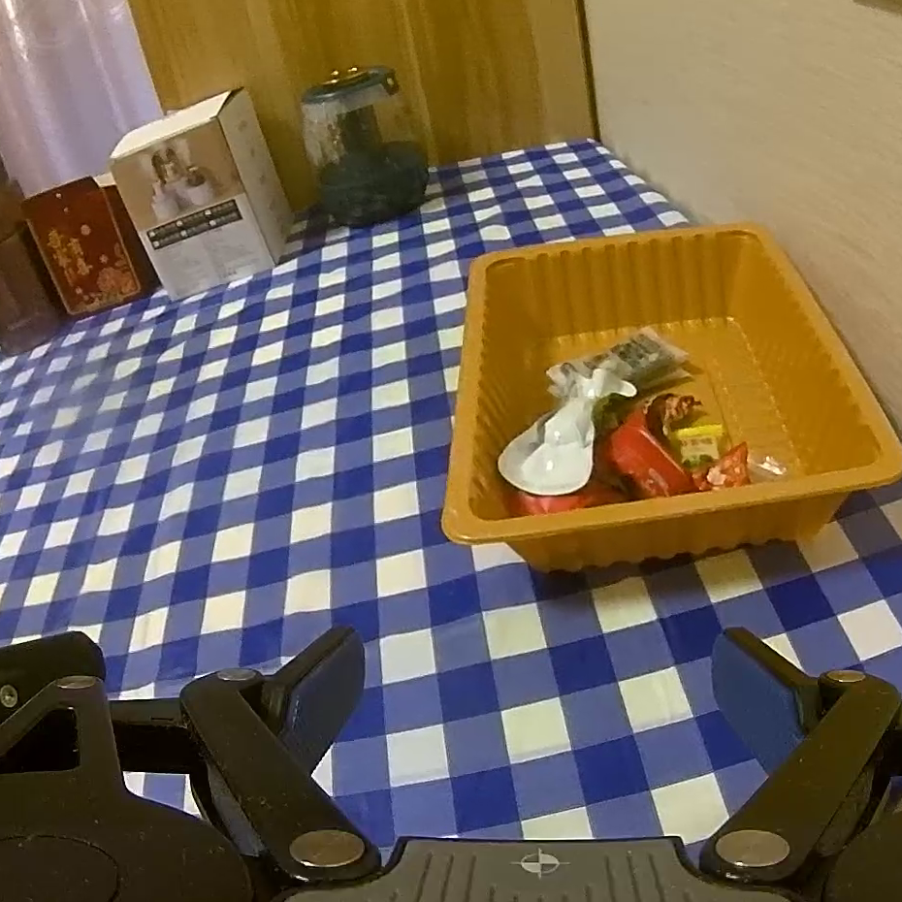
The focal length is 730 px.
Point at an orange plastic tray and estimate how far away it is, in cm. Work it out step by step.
Pixel: (822, 338)
Edges: (454, 422), (859, 370)
Apparent size = sqrt((859 - 454)^2 + (422 - 370)^2) = 408 px
Real size: about 21.6 cm
Depth = focal length * real size / apparent size = 730 * 21.6 / 408 = 38.6 cm
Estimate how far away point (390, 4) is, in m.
0.692
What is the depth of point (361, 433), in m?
0.490
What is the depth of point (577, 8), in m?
0.743
